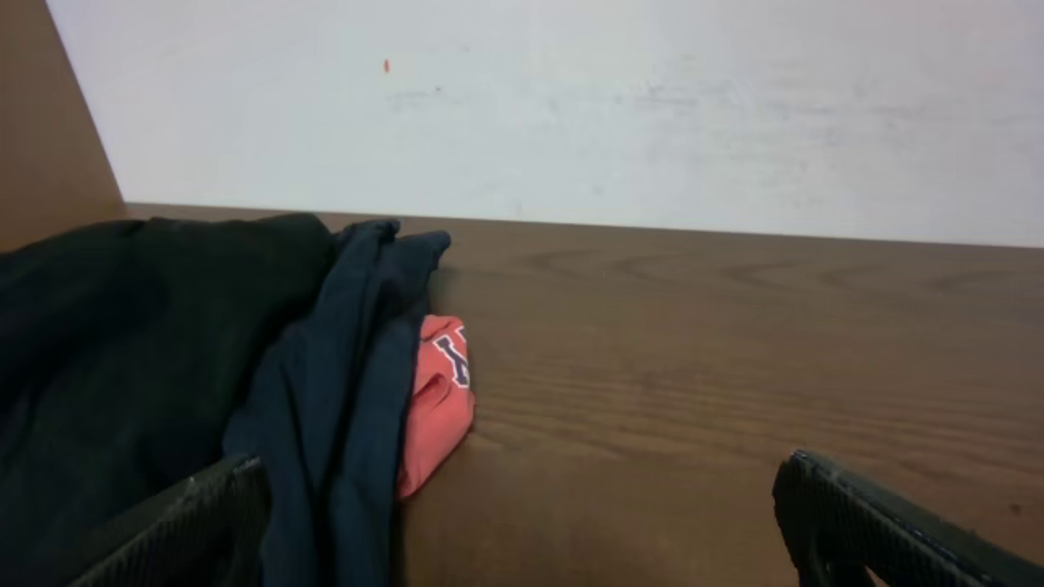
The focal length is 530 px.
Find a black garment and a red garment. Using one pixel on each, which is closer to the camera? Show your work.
Black garment: at (320, 416), depth ≈ 24.4 cm
Red garment: at (444, 398), depth ≈ 31.5 cm
Comparison: 24.4 < 31.5
Closer to the camera: black garment
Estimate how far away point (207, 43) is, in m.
0.55
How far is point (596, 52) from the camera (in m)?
0.53
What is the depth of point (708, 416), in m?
0.35
